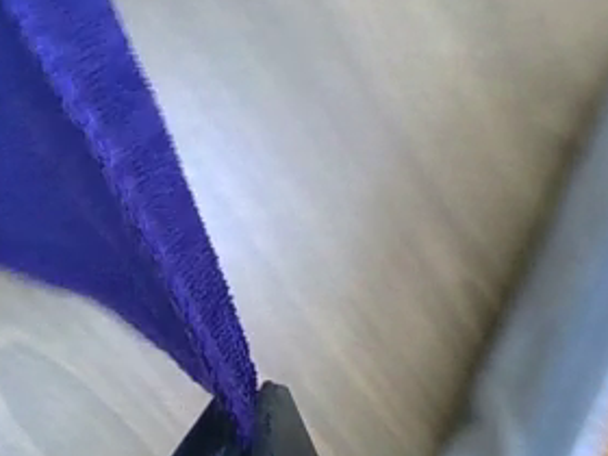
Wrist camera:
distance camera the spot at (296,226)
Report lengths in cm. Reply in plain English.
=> About 29.3cm from the camera.
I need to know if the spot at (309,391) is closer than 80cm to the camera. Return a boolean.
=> True
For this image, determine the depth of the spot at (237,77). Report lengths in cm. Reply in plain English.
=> It's about 27.6cm away.
